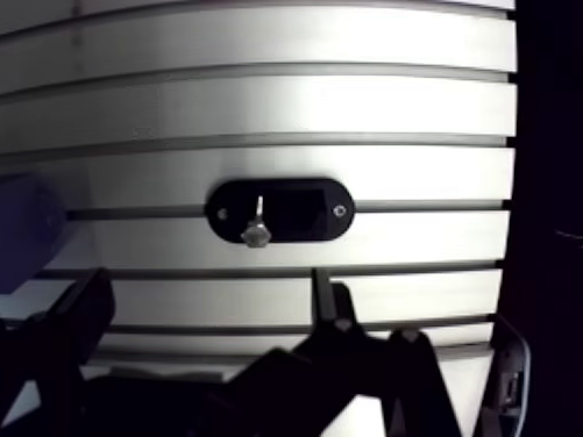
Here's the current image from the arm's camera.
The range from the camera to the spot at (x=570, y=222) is 132.7cm.
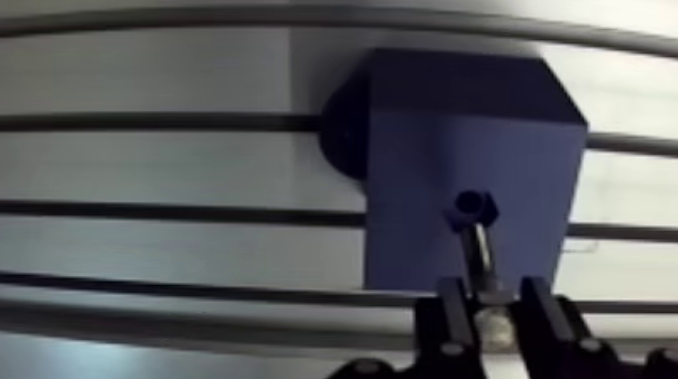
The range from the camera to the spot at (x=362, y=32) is 26.6cm.
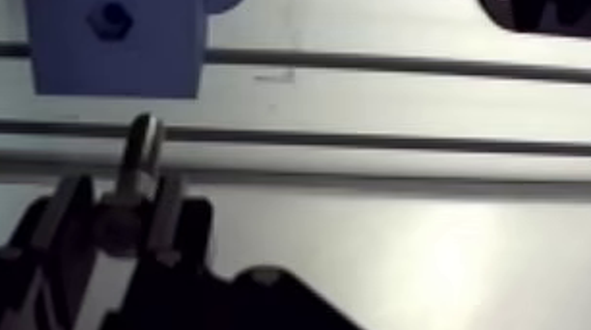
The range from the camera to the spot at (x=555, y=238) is 45.5cm.
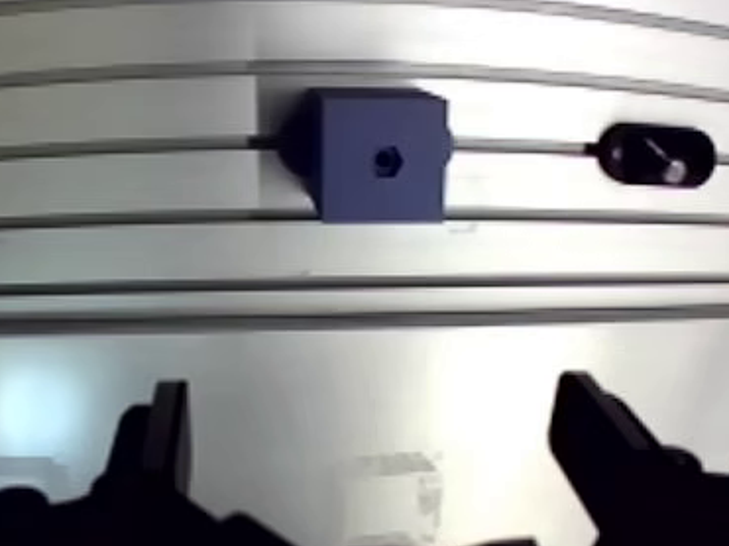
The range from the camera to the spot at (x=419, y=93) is 46.8cm.
